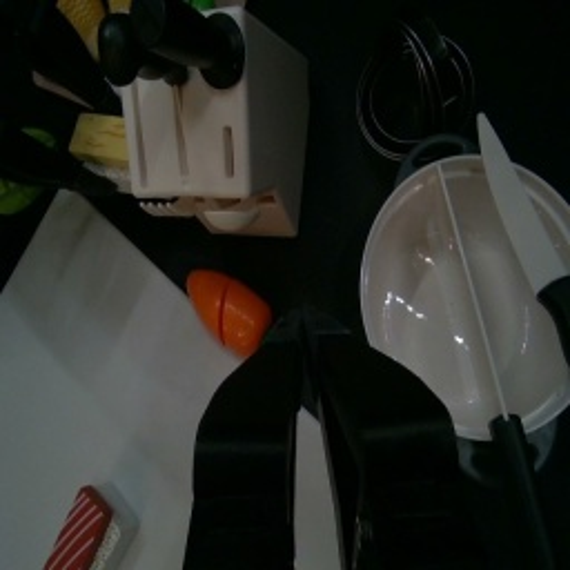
Query: What is the distance between the camera and the spot at pixel <355, 299>? Spell it out.
Result: twenty-four centimetres
Query: So how far away from us is the spot at pixel <533, 332> in this picture? Spell it out.
Result: twenty centimetres
Query: Find out if the spot at pixel <548, 493> is farther than 7.8 centimetres from the camera
Return a boolean.
Result: true
Query: Could you estimate how far the spot at pixel <241, 134> is from the camera? Spell it out.
Result: sixteen centimetres
Query: Could you check if the spot at pixel <246, 139> is closer to the camera than 7 centimetres? Return a boolean.
Result: false
Query: Ranking the spot at pixel <63, 217> and the spot at pixel <495, 450> by distance from the camera, which comes out farther?
Result: the spot at pixel <63, 217>
